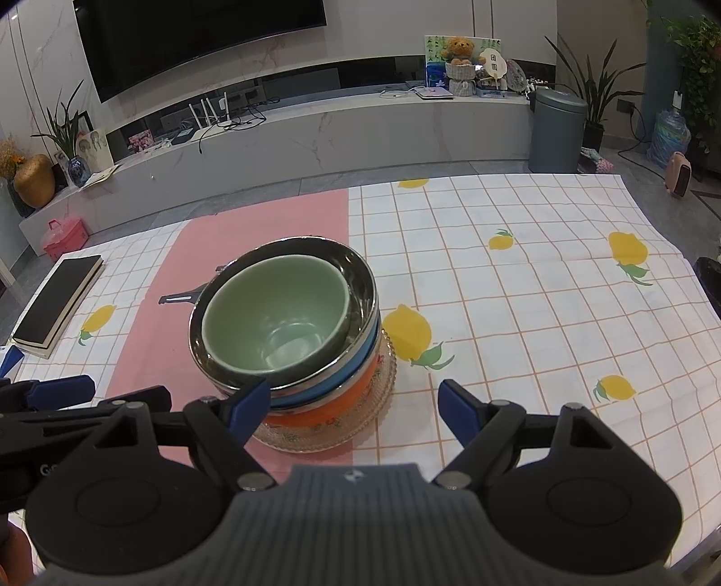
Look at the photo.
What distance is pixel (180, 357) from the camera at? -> 32.8 centimetres
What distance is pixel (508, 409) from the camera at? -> 8.7 centimetres
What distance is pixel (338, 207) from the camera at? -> 48.3 centimetres
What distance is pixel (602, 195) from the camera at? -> 44.7 centimetres
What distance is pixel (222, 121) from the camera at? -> 134.0 centimetres
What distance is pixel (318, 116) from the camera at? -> 124.1 centimetres
